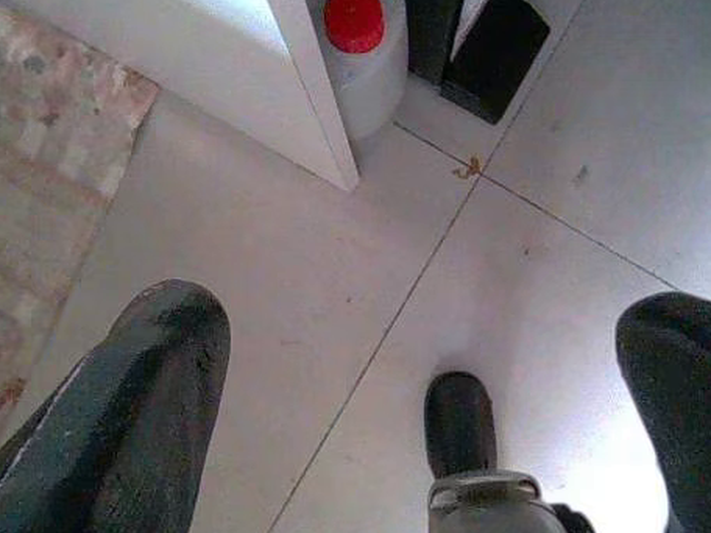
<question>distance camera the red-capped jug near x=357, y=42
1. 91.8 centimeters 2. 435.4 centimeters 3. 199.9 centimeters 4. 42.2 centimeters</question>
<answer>4.</answer>
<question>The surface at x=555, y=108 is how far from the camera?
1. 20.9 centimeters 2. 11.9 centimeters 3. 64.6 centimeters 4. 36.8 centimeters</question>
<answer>3.</answer>
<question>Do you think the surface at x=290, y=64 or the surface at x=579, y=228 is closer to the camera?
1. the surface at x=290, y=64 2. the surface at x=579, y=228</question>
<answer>1.</answer>
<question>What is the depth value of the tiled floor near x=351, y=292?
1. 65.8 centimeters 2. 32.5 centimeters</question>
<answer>1.</answer>
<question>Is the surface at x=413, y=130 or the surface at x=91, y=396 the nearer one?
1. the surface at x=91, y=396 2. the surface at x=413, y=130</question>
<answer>1.</answer>
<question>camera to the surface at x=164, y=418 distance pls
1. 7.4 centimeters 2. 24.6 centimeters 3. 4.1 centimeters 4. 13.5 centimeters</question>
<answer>1.</answer>
